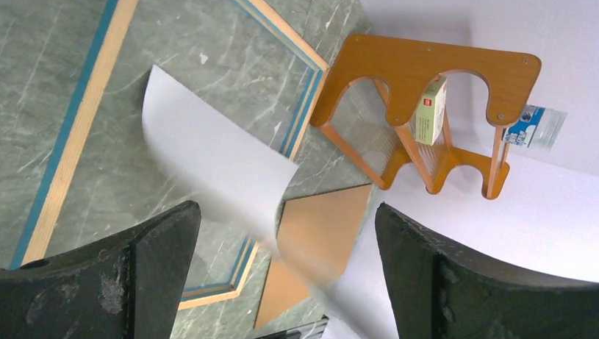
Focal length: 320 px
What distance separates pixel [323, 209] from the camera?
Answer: Around 74.1 centimetres.
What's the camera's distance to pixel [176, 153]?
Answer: Around 38.9 centimetres.
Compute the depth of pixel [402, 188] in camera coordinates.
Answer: Around 104.6 centimetres.
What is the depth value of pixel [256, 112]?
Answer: Around 47.5 centimetres.
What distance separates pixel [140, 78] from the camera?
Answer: Around 32.6 centimetres.
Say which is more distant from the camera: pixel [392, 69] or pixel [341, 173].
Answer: Pixel [341, 173].
